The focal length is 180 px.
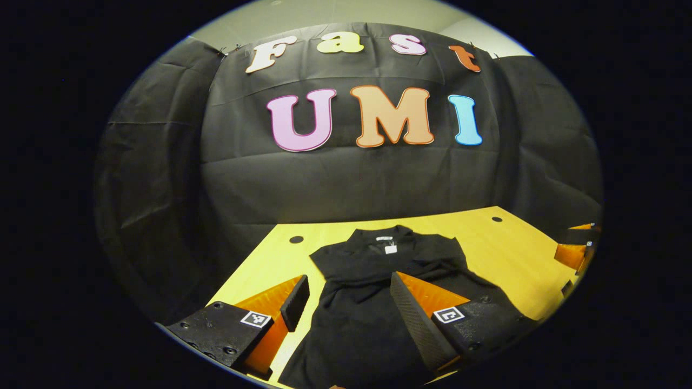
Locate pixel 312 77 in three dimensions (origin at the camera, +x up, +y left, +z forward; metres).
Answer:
(0.589, 0.147, 0.564)

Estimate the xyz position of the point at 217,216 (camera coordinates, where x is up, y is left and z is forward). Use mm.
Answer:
(-119, 659, 693)

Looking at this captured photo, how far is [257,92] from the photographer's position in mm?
584

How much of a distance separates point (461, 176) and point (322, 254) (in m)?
0.68

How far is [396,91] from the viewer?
0.56 m

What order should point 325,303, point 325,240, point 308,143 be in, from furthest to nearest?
point 308,143
point 325,240
point 325,303

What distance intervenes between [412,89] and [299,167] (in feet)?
1.99

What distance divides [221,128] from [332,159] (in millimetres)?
604

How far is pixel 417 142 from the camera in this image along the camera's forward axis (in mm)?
617

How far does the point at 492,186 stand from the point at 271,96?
1.16 metres

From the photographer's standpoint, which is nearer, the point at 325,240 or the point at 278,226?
the point at 325,240

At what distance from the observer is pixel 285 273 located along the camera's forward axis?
379mm

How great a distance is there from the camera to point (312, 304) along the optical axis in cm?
27.7

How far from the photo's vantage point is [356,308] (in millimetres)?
256

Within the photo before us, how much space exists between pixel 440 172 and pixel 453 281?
524mm

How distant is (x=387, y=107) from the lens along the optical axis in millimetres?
575

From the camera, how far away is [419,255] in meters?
0.38

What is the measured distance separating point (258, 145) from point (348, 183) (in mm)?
437

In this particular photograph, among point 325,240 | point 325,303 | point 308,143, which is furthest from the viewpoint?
point 308,143

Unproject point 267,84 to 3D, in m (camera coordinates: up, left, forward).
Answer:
(0.598, 0.367, 0.575)

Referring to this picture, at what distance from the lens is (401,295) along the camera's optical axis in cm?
10.8

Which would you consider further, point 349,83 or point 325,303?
point 349,83

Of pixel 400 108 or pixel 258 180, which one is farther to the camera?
pixel 258 180
